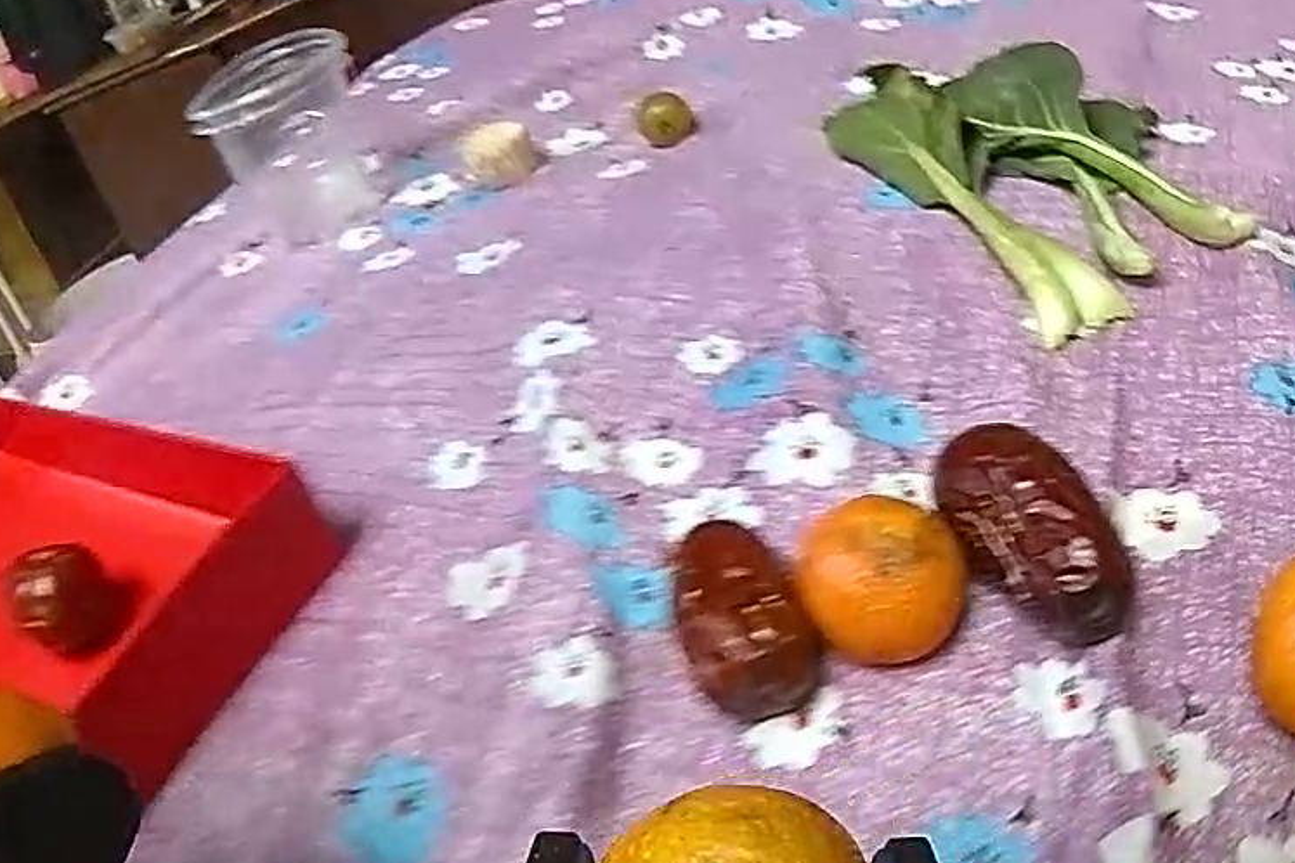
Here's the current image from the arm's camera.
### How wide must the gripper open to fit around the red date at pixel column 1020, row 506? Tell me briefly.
Probably around 2.8 cm.

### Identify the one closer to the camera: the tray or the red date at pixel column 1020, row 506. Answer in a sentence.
The red date is closer to the camera.

